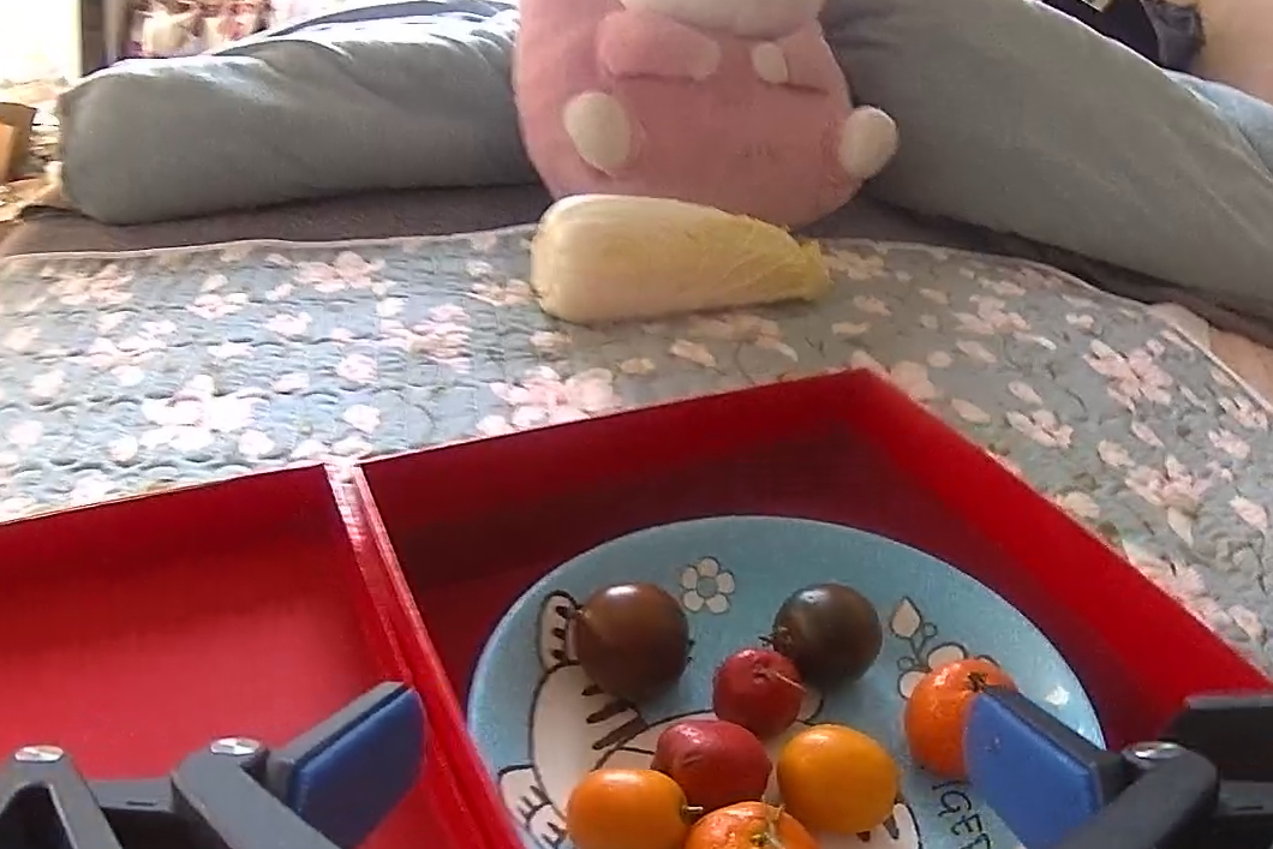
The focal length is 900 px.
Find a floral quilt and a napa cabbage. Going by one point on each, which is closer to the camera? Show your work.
Floral quilt: pixel (215, 368), depth ~ 46.7 cm
Napa cabbage: pixel (674, 276), depth ~ 56.3 cm
Depths: 46.7 < 56.3
Closer to the camera: floral quilt
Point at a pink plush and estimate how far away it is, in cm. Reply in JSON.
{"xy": [697, 69], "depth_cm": 65.8}
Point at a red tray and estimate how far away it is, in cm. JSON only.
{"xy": [95, 621], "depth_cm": 29.1}
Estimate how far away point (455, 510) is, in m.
0.330
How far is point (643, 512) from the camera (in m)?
0.375
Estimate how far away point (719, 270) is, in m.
0.573
